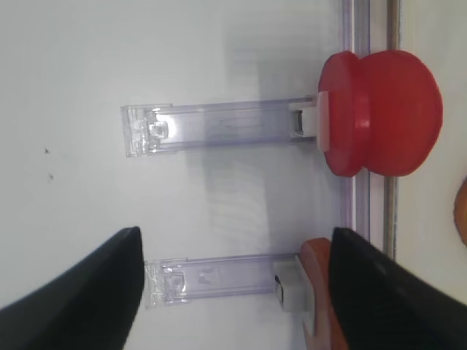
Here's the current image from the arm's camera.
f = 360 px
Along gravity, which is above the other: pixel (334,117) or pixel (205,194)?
pixel (334,117)
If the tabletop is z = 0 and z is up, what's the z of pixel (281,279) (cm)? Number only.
2.9
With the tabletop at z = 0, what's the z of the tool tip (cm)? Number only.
16.4
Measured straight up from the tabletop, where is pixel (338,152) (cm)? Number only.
6.1
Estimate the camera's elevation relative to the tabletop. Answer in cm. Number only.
27.8
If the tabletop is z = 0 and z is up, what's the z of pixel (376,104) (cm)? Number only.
5.7
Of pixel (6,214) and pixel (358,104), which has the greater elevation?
pixel (358,104)
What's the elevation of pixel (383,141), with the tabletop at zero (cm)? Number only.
6.5
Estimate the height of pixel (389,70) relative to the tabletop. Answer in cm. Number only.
5.9
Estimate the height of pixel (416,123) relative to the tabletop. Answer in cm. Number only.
7.6
